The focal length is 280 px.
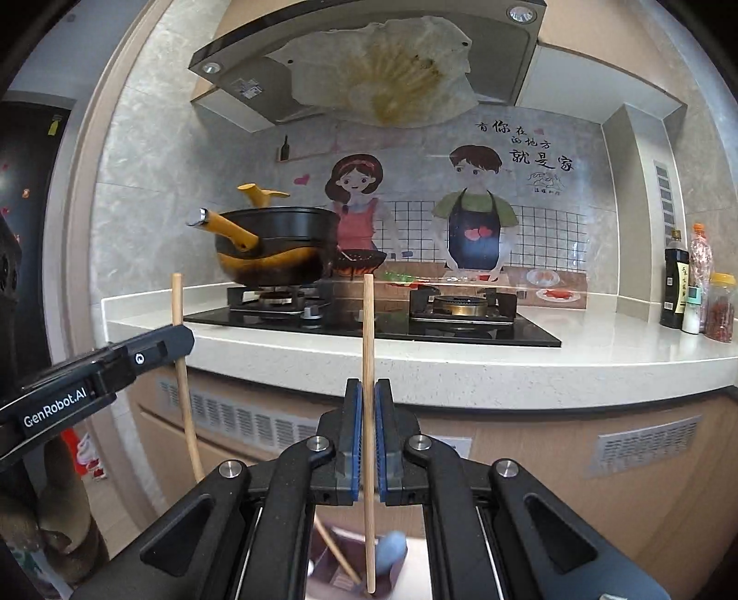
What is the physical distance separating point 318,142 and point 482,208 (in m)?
0.612

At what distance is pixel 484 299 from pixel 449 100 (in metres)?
0.620

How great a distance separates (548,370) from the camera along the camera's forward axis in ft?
0.837

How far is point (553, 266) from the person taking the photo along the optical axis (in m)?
0.741

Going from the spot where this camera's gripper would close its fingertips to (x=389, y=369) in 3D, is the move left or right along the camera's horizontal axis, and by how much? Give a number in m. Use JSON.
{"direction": "right", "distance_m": 0.023}

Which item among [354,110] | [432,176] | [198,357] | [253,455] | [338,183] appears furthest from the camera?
[338,183]

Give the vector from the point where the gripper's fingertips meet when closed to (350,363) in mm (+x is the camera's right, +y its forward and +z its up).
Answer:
(-19, 183, -19)

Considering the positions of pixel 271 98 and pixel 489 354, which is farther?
pixel 271 98

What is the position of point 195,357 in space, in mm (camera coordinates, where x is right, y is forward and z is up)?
(-268, 381, -68)

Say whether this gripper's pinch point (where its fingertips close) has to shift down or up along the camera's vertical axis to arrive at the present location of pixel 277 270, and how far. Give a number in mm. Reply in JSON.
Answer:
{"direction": "up", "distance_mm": 124}

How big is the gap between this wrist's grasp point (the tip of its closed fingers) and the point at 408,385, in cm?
18.0

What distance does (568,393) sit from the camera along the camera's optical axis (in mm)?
250

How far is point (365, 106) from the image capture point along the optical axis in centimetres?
65.6

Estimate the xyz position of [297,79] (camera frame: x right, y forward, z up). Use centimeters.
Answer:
(-20.4, 60.6, 68.5)

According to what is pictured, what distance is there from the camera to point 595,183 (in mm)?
647

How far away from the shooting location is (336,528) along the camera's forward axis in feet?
0.923

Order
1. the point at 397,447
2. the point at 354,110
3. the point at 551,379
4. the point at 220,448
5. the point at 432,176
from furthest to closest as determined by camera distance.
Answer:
the point at 432,176, the point at 354,110, the point at 220,448, the point at 551,379, the point at 397,447

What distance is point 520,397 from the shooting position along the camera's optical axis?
0.877 ft

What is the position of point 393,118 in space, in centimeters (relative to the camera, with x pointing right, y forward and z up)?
(7.9, 71.6, 59.1)

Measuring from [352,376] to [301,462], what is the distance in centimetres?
24.5

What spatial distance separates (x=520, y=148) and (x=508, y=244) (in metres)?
0.334

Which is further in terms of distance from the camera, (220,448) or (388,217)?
(388,217)

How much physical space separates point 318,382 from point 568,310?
30.20 inches

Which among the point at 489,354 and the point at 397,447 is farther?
the point at 489,354

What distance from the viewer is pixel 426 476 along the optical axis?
7.1 cm

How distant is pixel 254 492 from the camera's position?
0.205ft

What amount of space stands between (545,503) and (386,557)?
297 millimetres
